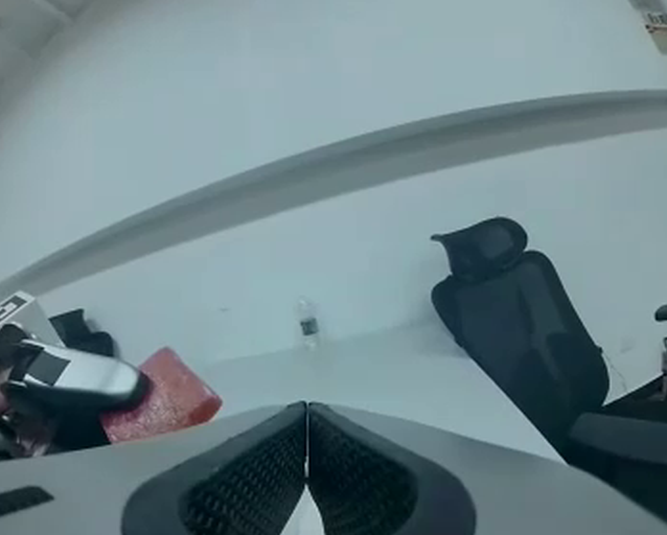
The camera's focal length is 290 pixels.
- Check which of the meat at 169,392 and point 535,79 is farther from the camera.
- Point 535,79
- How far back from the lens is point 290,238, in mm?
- 1155 millimeters
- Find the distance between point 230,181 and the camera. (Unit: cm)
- 106.0 centimeters
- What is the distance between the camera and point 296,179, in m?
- 1.139 meters
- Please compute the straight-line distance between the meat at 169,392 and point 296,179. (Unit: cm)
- 109.1 centimeters
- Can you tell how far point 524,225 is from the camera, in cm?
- 106.4 centimeters
